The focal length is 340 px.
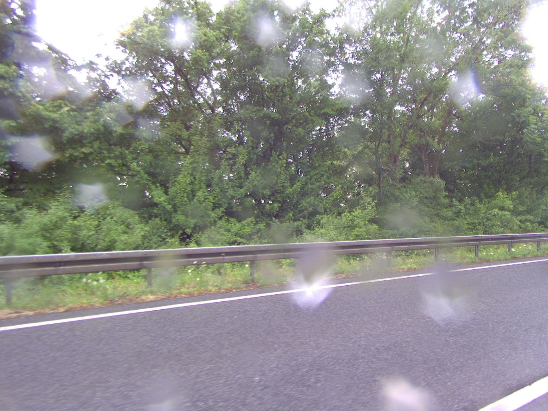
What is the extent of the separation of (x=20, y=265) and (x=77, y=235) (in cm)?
184

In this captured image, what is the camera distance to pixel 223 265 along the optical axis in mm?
8262

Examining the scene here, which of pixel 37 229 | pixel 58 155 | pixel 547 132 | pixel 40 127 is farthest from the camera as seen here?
pixel 547 132

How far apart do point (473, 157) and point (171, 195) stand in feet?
53.6

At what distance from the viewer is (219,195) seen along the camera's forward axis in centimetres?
1021

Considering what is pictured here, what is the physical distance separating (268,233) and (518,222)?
14474mm

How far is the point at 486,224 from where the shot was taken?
14.7 meters

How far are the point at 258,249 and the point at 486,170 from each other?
53.9 ft

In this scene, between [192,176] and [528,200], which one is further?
[528,200]

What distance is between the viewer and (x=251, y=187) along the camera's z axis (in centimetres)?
1114

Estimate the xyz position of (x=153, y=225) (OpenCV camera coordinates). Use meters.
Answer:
(-3.17, 0.50, 8.96)

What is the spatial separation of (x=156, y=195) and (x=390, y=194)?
29.6 ft

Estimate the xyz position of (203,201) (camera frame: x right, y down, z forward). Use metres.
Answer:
(-1.91, -0.11, 9.13)

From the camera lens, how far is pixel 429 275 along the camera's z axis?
24.0 ft

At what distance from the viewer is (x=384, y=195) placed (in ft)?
46.3

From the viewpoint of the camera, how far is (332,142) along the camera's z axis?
13.9 m

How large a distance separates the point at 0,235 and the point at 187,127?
5113 millimetres

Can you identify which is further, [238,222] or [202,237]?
[238,222]

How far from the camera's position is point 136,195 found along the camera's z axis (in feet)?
41.6

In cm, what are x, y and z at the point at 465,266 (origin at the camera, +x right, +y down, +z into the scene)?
(497, 152, 865)

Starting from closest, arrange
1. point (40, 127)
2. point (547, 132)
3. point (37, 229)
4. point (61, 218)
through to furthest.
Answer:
point (37, 229)
point (61, 218)
point (40, 127)
point (547, 132)

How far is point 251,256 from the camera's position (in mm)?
6824

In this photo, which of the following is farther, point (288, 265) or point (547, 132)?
point (547, 132)
